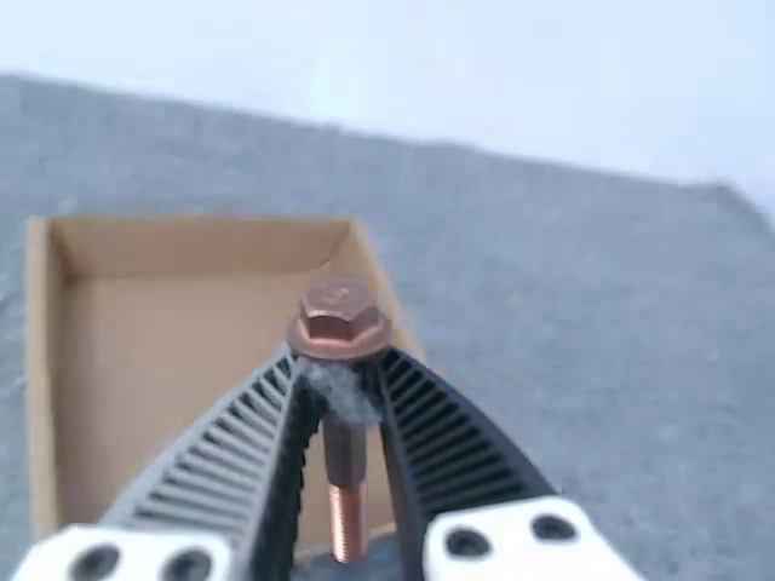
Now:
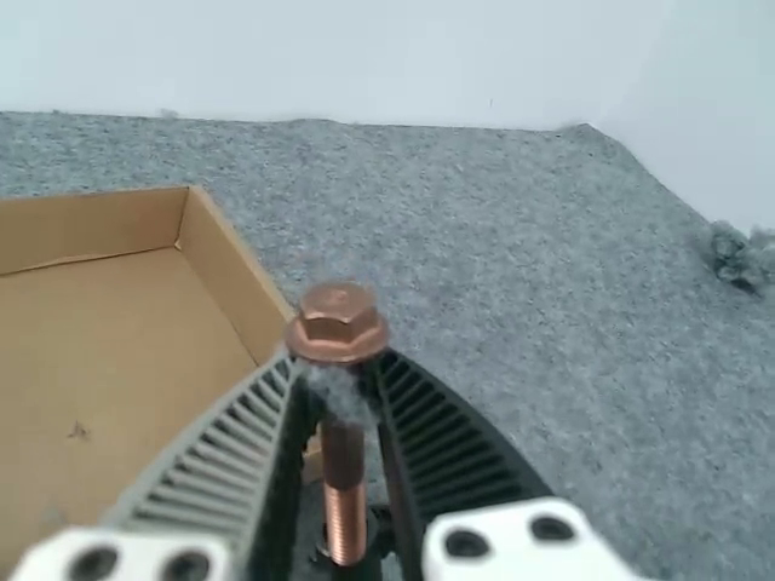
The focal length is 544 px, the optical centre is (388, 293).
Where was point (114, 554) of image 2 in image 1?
on the gripper
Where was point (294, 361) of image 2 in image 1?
on the gripper
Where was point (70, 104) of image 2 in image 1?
[248, 110]
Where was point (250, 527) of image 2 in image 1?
on the gripper
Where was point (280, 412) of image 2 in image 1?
on the gripper
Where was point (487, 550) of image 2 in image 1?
on the gripper
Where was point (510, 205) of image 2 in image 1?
[628, 260]
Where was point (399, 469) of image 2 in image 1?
on the gripper
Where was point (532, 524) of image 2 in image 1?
on the gripper
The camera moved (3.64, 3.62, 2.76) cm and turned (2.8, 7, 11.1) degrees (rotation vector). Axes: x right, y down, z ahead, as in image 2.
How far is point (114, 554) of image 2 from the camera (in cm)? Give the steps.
In image 1: it moves with the camera, so can't triangulate
Estimated depth ~ 7.1 cm
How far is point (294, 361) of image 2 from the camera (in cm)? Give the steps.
In image 1: it moves with the camera, so can't triangulate
Estimated depth ~ 11.7 cm
